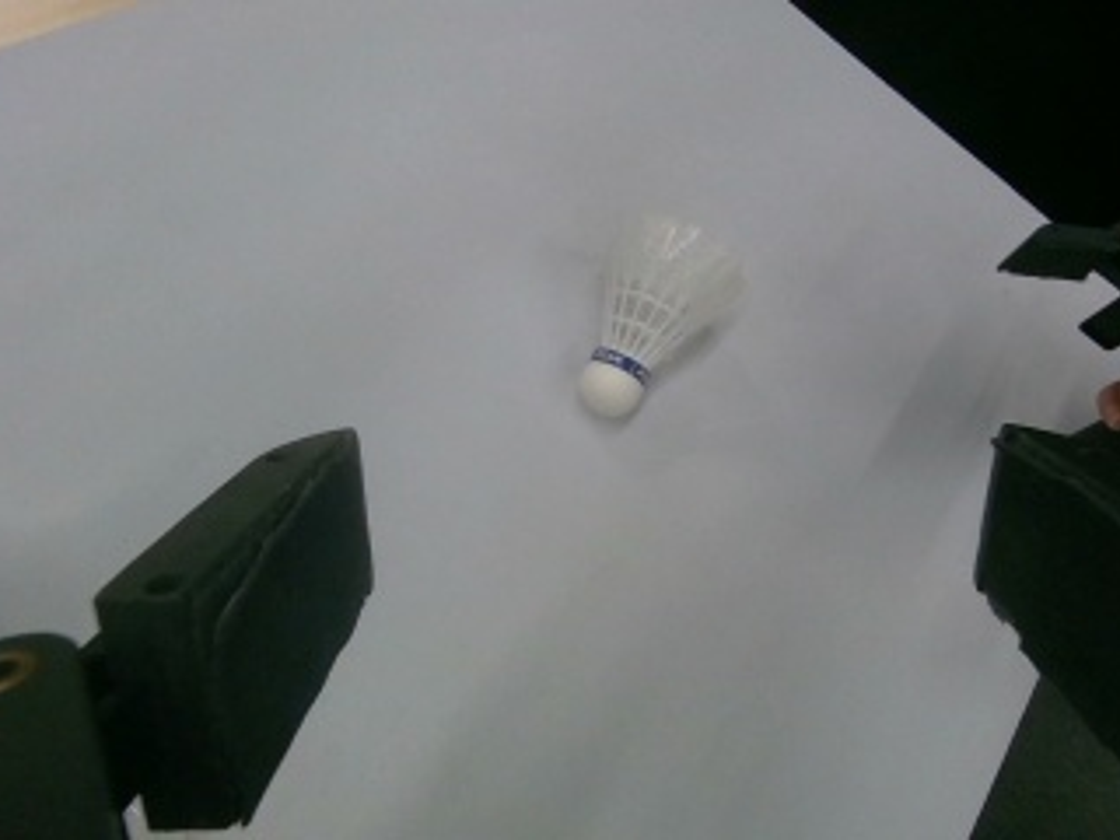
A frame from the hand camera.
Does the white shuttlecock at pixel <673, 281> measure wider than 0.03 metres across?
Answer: Yes
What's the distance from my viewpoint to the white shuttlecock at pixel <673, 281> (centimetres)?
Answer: Roughly 30.5 centimetres.
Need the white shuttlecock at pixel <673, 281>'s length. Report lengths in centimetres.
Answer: Around 7.4 centimetres, longest side.
